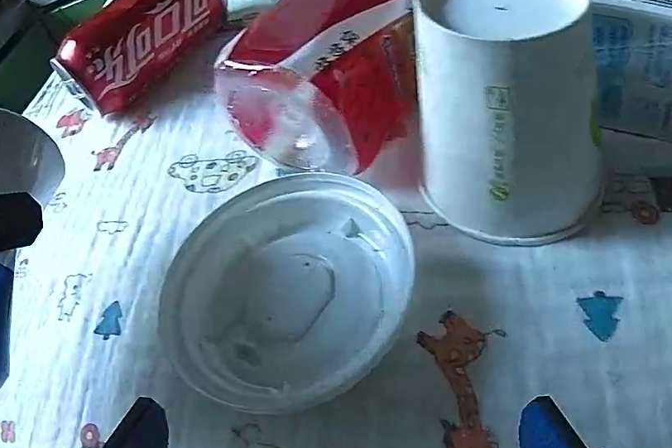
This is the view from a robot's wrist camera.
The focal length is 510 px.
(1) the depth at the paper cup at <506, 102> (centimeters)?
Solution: Roughly 13.0cm.
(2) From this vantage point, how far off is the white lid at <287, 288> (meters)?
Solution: Roughly 0.190m.
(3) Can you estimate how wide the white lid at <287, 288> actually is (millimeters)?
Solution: Roughly 95mm.
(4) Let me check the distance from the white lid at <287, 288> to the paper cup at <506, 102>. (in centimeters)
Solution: Roughly 10.4cm.
